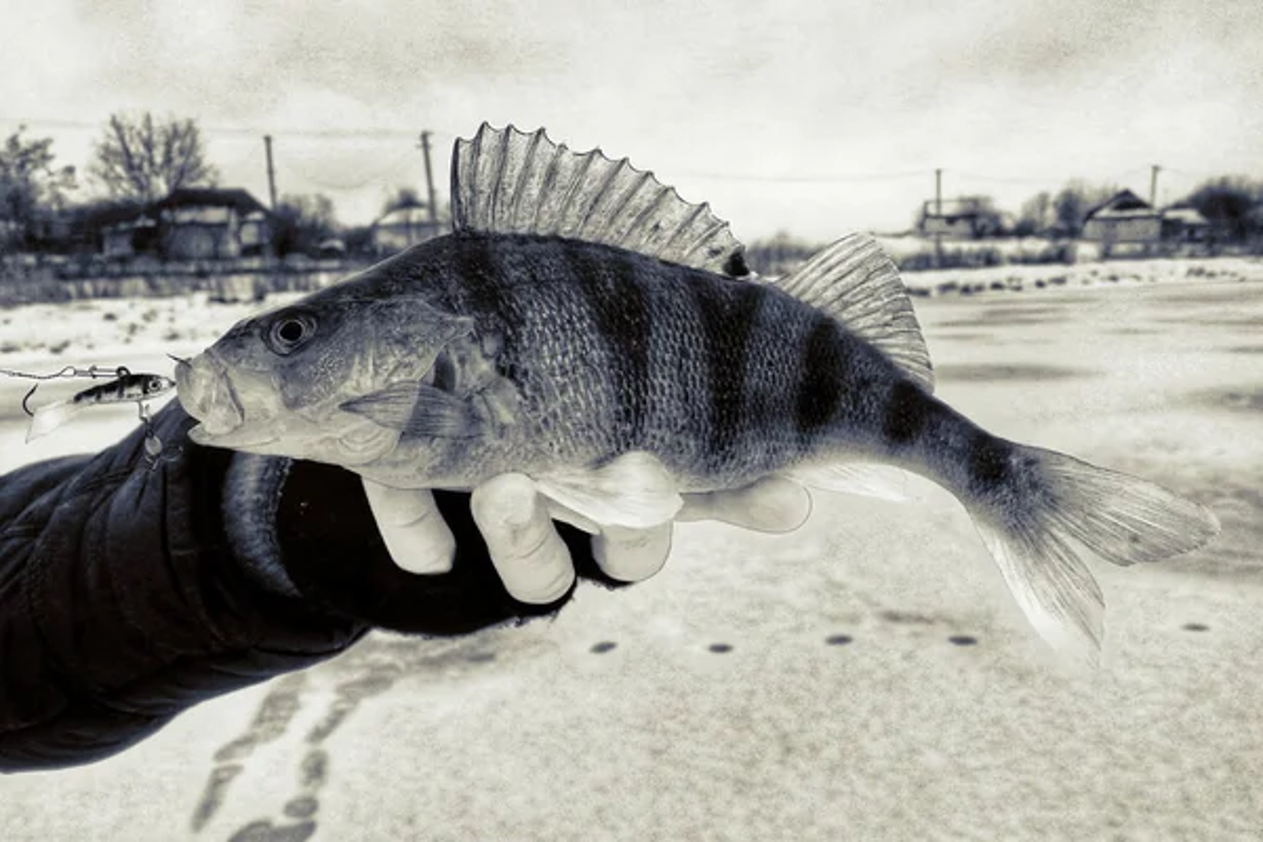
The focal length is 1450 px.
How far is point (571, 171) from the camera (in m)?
0.43
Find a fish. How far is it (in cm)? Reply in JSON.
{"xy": [655, 377], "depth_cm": 41.7}
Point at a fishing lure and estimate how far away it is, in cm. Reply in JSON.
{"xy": [102, 396], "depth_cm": 40.7}
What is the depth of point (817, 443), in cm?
44.3
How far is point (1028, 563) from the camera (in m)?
0.44
